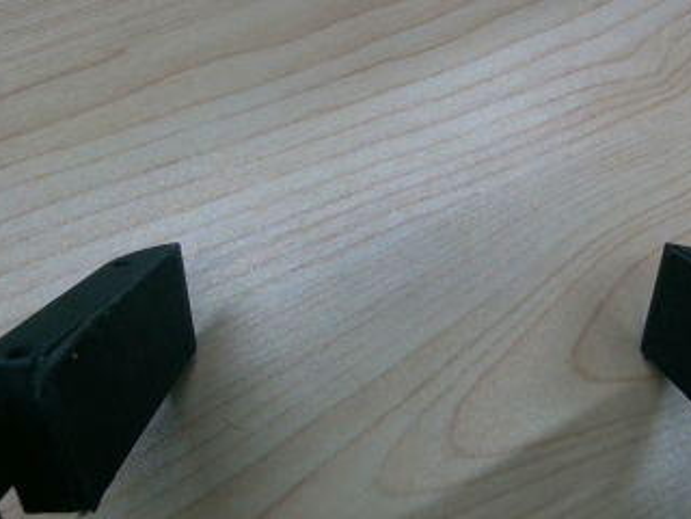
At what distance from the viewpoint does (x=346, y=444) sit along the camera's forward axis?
3.11 inches

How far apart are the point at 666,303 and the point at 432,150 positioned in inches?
2.17

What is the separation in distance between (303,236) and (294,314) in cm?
1.7

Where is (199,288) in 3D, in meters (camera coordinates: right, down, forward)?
(-0.028, 0.006, 0.093)

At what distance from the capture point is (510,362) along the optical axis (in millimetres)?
83

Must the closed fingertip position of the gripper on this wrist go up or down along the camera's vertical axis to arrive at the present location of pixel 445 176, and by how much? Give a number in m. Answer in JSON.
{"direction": "up", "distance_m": 0.020}

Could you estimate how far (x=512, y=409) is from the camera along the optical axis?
0.080 metres

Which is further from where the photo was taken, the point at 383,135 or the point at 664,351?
the point at 383,135

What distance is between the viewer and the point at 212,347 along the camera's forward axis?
0.287ft

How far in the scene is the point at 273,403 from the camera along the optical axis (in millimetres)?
83

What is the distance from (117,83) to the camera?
0.382ft

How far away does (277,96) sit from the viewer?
112 millimetres

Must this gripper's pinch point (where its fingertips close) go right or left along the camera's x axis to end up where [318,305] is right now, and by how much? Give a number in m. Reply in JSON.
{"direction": "left", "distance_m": 0.023}

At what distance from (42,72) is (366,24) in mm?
80

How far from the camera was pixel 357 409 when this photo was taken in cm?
8.1

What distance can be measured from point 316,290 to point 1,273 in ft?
0.203

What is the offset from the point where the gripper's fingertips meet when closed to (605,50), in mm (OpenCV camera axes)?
(48, -55, 4)

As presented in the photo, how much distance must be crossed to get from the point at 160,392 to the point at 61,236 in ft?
0.157

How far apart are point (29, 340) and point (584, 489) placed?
0.269 feet

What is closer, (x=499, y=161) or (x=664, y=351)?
(x=664, y=351)

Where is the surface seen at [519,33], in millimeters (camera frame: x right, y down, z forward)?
(45, -58, 118)

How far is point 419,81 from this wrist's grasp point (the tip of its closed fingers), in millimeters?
45

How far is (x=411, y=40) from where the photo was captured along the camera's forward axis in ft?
0.388

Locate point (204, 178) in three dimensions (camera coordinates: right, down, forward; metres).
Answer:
(-0.030, -0.017, 0.103)

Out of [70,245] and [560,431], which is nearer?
[560,431]
